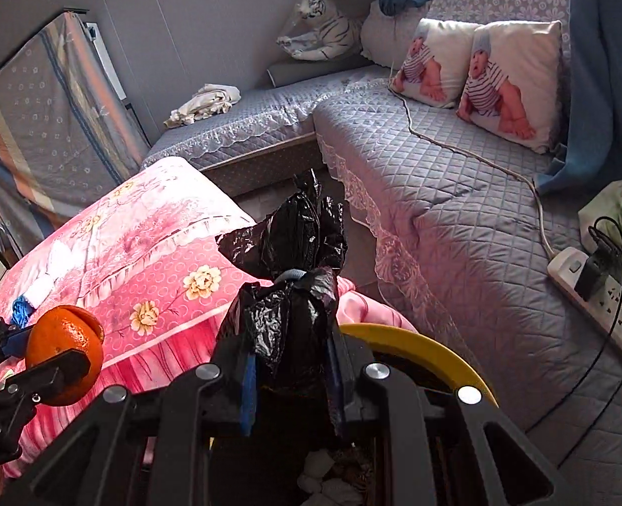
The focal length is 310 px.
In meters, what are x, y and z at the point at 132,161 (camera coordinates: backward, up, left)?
(-1.790, 0.616, 1.219)

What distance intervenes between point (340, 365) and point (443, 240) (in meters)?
0.482

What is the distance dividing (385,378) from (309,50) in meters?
2.217

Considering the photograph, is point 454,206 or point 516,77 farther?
point 516,77

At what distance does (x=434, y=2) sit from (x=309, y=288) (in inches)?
64.97

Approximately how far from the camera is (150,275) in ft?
1.218

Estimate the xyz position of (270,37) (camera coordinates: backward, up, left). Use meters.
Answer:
(-1.875, 1.596, 0.282)

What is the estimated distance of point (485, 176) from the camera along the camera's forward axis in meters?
0.586

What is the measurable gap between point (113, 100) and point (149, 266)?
6.276ft

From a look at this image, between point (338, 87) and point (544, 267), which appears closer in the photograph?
point (544, 267)

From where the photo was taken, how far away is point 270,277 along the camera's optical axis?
0.150m

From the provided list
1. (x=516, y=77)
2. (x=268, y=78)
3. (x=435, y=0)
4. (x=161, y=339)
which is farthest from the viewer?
(x=268, y=78)

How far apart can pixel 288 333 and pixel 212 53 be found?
7.977 feet

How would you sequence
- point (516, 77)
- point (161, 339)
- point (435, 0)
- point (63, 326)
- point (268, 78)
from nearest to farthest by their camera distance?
point (63, 326) < point (161, 339) < point (516, 77) < point (435, 0) < point (268, 78)

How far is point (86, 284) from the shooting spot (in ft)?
1.384

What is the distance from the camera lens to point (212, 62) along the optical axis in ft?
6.266

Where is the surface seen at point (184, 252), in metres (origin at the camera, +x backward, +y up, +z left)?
(-0.390, 0.000, 0.169)

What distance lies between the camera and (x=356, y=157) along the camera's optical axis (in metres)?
0.844

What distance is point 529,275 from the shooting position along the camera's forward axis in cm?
37.2

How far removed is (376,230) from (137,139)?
1.864 m

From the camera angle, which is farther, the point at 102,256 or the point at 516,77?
the point at 516,77

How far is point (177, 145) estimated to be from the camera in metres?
1.391

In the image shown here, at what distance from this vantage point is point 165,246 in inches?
16.39
